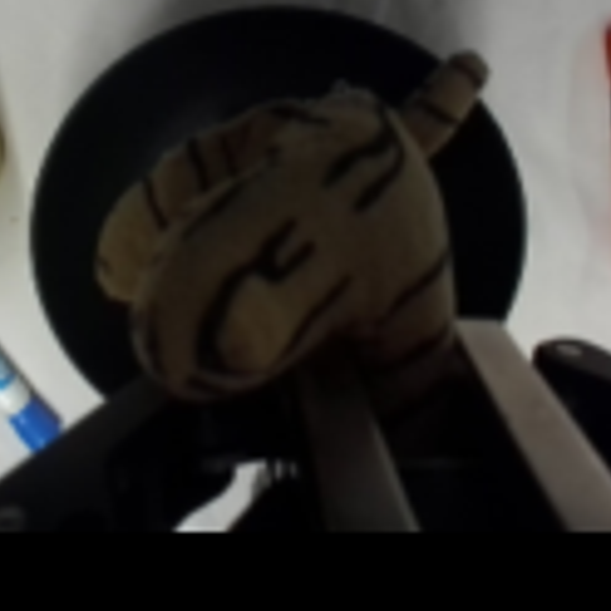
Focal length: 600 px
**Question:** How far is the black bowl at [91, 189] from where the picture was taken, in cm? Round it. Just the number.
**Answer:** 22

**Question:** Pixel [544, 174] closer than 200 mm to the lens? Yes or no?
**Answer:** no

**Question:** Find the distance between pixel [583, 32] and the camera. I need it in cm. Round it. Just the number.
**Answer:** 25

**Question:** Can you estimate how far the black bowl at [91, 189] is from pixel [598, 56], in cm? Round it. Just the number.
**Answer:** 21

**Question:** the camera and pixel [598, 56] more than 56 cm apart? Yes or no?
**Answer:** no

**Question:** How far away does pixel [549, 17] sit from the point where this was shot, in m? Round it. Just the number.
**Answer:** 0.25

